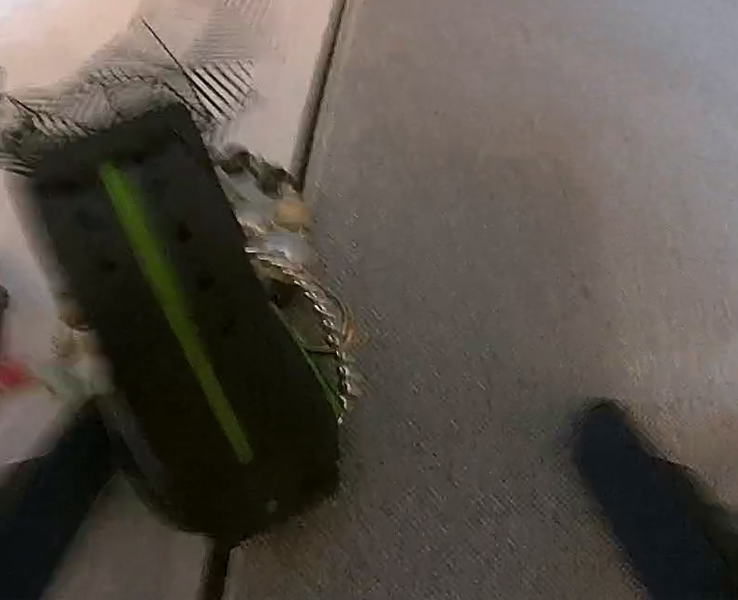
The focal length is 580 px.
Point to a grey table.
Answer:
[625,212]

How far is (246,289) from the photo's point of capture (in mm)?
63

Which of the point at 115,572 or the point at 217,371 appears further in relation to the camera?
the point at 115,572

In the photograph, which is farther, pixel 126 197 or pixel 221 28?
pixel 221 28

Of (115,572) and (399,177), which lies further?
(399,177)

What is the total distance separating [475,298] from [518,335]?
1.4 centimetres

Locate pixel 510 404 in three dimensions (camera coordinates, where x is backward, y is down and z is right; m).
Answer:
(-0.122, 0.023, 0.031)

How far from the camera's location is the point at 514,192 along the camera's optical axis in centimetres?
15.1

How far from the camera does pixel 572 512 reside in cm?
11.0

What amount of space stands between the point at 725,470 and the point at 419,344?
80mm

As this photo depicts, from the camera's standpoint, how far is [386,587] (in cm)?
10.2

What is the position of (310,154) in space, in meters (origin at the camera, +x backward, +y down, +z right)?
(-0.156, -0.040, -0.016)

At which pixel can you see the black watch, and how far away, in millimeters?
[184, 325], 60 millimeters

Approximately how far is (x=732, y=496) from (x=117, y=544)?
0.441 feet

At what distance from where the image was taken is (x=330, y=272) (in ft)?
0.45

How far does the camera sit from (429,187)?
151 millimetres

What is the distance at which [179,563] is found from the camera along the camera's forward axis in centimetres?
10.2

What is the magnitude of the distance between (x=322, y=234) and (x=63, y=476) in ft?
0.28

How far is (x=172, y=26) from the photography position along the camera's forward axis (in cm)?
18.9
